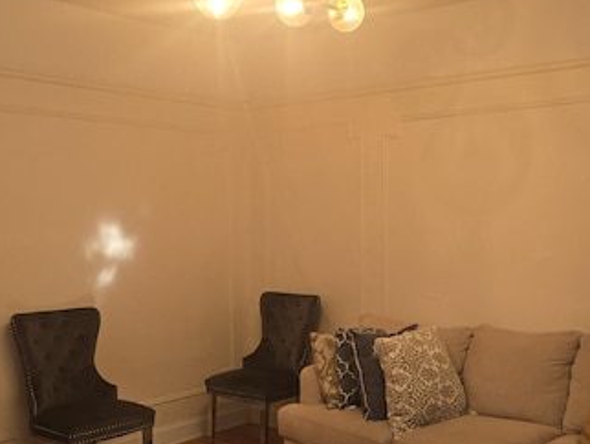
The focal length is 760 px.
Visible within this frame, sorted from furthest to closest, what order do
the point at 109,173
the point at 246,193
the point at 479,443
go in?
the point at 246,193
the point at 109,173
the point at 479,443

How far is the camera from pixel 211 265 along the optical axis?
535cm

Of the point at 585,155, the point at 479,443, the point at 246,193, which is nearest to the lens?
the point at 479,443

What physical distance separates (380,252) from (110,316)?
1722 millimetres

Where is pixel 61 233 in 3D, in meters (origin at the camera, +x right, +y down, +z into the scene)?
(-1.34, 0.07, 4.48)

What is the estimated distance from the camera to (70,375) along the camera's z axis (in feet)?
13.9

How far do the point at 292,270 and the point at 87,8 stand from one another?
6.92ft

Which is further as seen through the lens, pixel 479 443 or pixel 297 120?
pixel 297 120

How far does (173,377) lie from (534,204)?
2.58 meters

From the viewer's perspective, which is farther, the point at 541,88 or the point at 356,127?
the point at 356,127

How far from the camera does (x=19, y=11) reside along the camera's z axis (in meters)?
4.31

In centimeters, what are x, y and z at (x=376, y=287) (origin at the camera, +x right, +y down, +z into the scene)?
(53, 42, 488)

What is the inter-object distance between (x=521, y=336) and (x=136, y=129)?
266 centimetres

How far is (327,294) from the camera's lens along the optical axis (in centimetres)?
515

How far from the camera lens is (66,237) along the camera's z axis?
450 centimetres

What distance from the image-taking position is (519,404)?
378 cm

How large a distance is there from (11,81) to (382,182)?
2.21 m

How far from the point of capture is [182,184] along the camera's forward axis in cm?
518

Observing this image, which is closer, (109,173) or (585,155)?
(585,155)

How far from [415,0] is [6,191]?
2.49 meters

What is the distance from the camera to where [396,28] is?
186 inches

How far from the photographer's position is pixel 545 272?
412 cm

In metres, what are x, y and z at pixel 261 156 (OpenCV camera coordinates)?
(-0.24, -0.46, 5.52)
